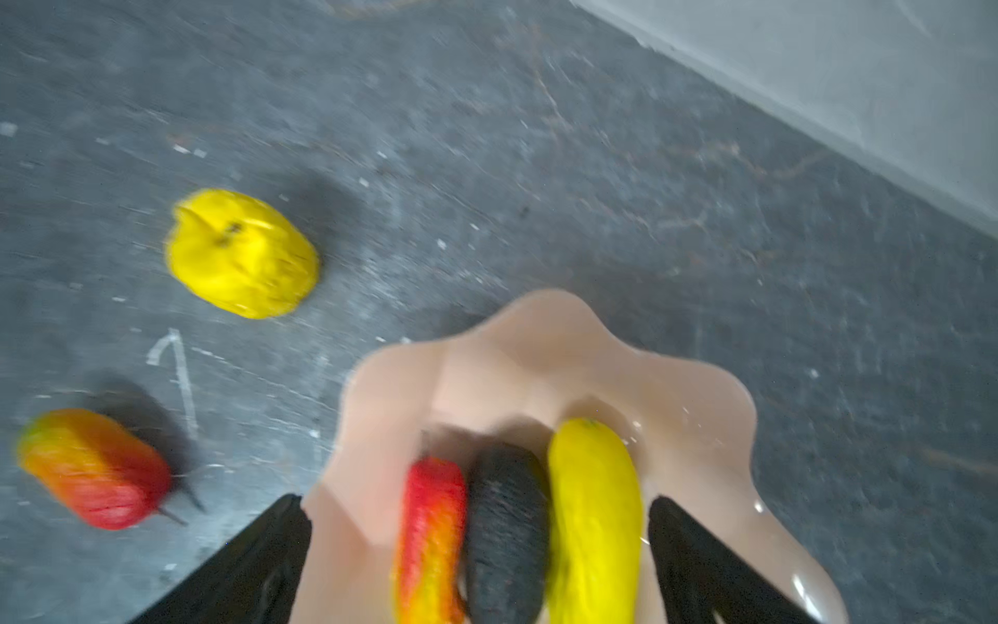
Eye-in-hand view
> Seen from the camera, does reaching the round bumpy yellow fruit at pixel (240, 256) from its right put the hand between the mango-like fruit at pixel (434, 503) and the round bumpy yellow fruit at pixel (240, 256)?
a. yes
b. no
a
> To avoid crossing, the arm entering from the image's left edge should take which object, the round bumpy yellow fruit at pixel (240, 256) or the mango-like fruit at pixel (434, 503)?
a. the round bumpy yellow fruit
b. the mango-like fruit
a
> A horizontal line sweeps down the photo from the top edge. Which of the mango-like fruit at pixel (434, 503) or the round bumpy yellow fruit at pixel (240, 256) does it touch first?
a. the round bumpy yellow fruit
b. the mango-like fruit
a
